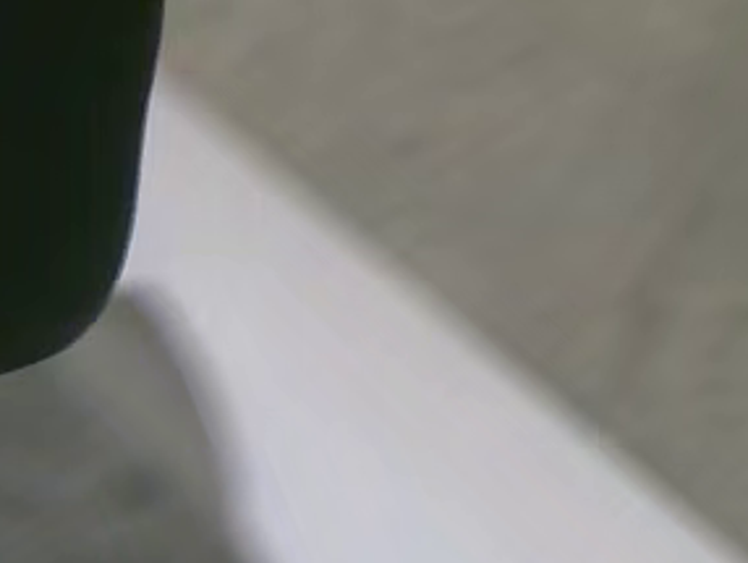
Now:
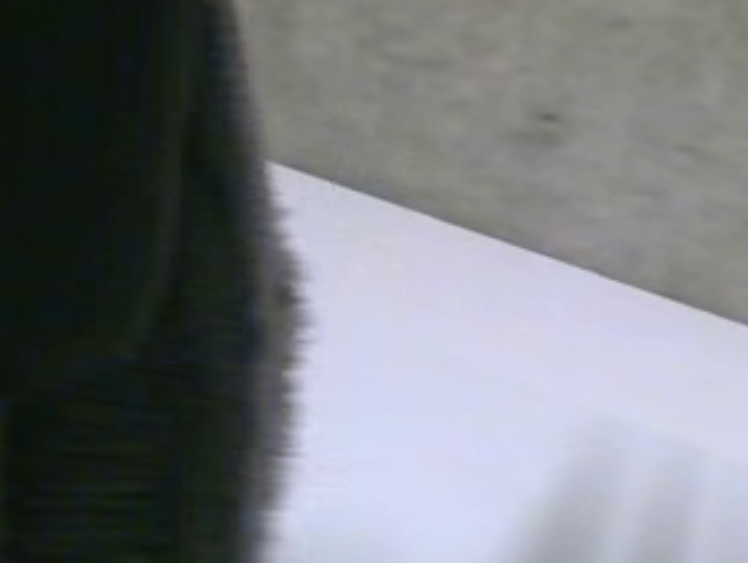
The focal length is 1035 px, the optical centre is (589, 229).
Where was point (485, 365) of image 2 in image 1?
out of view
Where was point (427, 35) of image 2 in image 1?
out of view
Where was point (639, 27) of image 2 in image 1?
out of view
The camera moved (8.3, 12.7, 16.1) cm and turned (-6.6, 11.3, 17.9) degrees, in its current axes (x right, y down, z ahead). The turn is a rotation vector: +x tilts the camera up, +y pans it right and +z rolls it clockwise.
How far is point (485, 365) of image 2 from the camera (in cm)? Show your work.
Match in image 1: out of view, so can't triangulate
Depth ~ 46.7 cm
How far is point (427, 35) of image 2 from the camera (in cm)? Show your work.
Match in image 1: out of view, so can't triangulate
Depth ~ 58.6 cm
